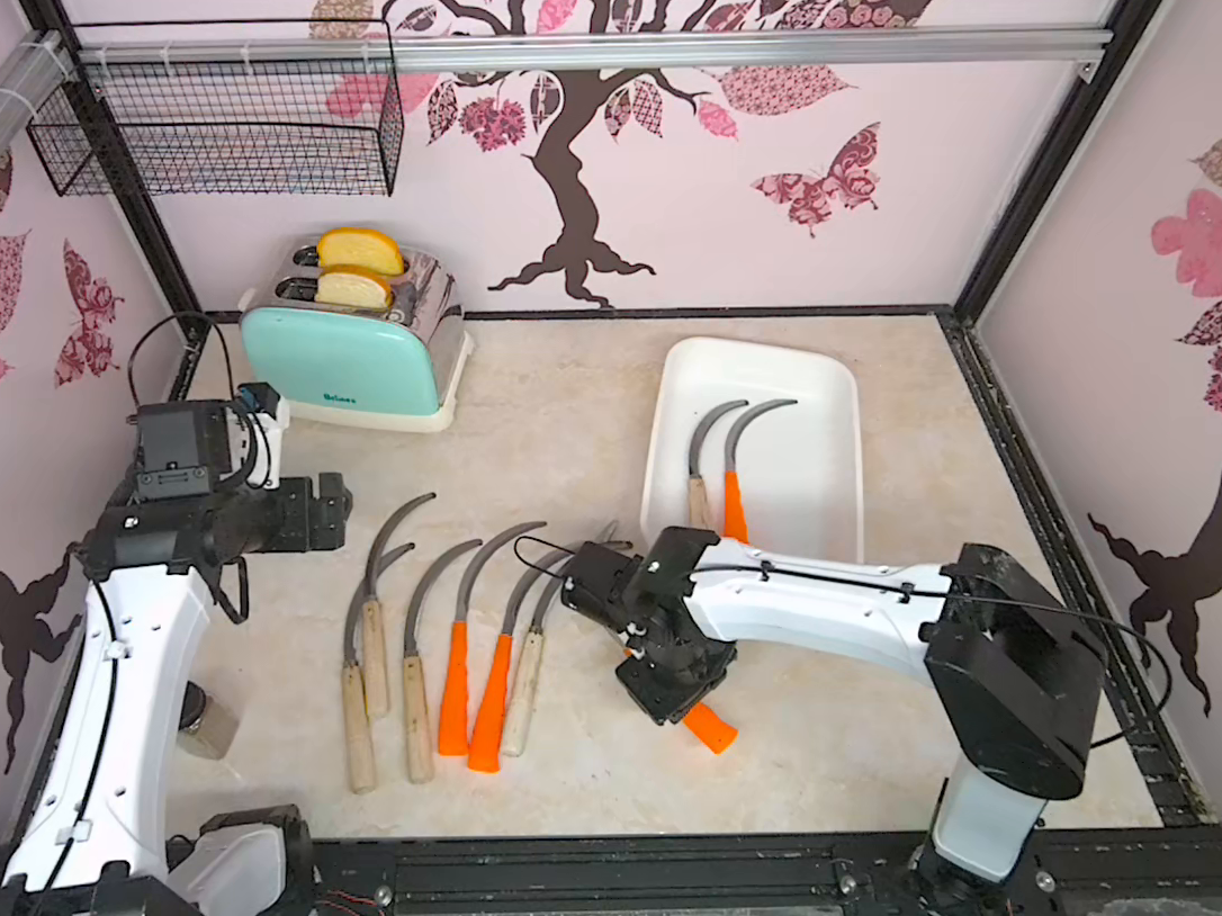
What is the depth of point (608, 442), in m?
1.088
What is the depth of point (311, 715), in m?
0.872
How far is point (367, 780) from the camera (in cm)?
80.9
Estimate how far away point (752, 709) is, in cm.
87.3
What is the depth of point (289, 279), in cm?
102.8
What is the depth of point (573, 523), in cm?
100.7
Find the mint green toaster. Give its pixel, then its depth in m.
(398, 367), 1.011 m
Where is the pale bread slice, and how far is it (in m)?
(342, 290), 0.999 m
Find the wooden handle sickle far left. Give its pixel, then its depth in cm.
(357, 721), 84.5 cm
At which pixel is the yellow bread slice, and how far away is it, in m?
(389, 261), 1.035 m
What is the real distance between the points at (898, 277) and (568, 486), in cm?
62.9
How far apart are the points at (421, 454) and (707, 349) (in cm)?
40.9
